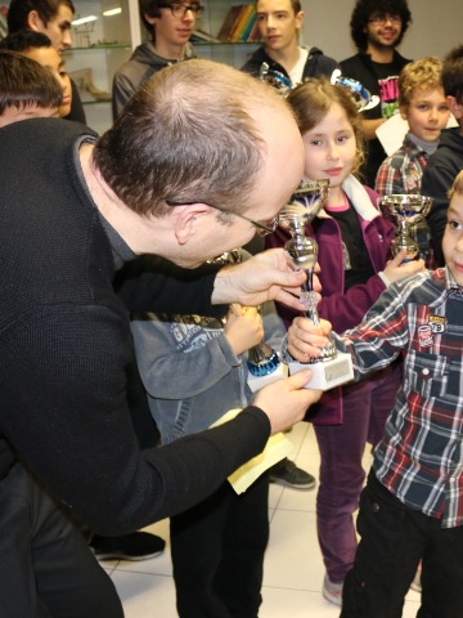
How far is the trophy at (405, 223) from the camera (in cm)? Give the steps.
Edges: (407, 193), (407, 260)
True size ≈ 18.0 cm
Size in pixels = 260 - 193 = 67 px
Focal length ≈ 740 px
Distance = focal length * true size / size in pixels = 740 * 18.0 / 67 = 198.8 cm
